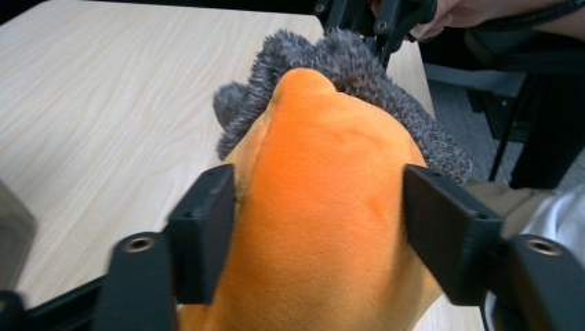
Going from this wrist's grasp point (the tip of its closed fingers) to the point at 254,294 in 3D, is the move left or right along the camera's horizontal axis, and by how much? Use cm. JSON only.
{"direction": "left", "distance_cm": 2.0}

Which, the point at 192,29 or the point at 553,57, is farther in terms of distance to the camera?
the point at 192,29

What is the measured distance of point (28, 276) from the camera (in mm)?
200

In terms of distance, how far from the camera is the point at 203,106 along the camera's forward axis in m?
0.317

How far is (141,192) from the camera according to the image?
0.245m

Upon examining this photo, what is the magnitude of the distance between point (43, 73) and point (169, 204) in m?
0.273

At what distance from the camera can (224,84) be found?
13.47 inches

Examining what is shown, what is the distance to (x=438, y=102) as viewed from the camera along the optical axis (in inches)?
53.80

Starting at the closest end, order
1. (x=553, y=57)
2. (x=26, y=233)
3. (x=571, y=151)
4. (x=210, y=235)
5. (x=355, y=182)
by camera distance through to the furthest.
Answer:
(x=210, y=235), (x=355, y=182), (x=26, y=233), (x=553, y=57), (x=571, y=151)

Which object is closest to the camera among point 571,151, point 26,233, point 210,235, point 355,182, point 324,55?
point 210,235

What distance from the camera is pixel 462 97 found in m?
1.392

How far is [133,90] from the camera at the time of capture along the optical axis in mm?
335

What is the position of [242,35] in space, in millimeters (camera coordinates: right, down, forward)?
(-71, -183, 418)

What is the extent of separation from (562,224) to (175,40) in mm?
486

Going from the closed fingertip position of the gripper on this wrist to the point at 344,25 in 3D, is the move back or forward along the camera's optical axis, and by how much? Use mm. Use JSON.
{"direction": "forward", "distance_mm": 78}

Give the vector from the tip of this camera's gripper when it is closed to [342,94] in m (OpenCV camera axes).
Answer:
(0.011, -0.036, 0.006)

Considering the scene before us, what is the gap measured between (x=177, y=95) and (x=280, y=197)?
0.880ft

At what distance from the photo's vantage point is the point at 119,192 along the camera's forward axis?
245 millimetres

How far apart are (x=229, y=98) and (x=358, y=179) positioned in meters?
0.110

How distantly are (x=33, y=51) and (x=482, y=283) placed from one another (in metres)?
0.530

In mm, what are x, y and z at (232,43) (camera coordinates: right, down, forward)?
(-81, -165, 403)

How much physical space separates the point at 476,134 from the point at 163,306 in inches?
56.26

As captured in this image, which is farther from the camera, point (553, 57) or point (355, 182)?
point (553, 57)

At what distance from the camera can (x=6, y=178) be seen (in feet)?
0.832

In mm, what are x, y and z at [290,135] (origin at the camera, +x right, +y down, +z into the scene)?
(-1, -11, 110)

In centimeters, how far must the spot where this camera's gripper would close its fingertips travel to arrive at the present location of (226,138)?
7.8

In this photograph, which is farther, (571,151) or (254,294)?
(571,151)
